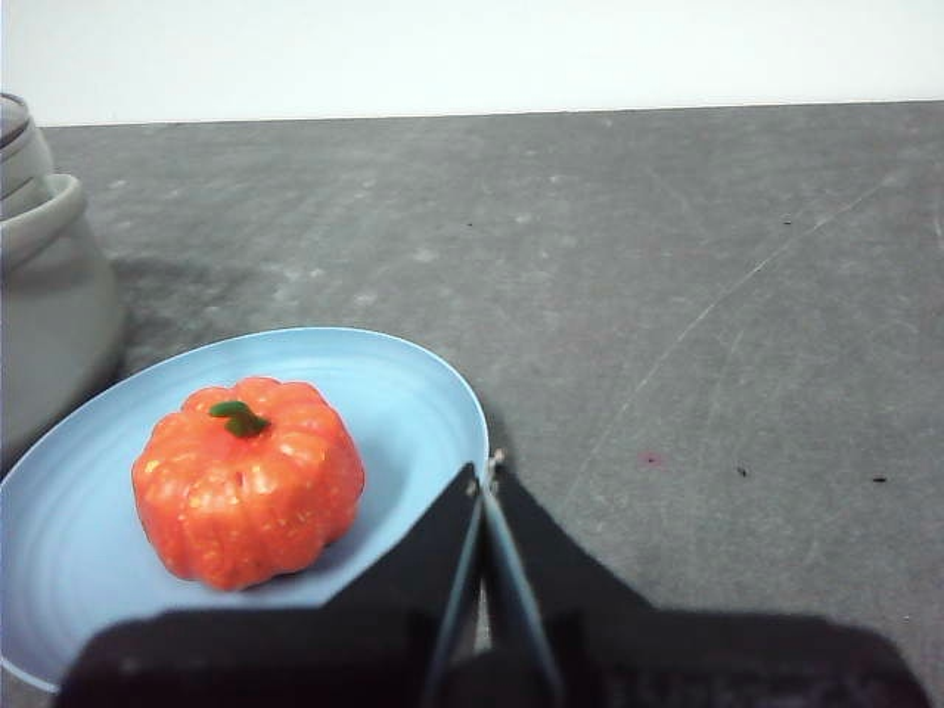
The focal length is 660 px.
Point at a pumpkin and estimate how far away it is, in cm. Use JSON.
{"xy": [247, 478], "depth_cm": 22.5}
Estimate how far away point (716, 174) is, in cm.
54.2
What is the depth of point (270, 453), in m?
0.232
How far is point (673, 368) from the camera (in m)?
0.342
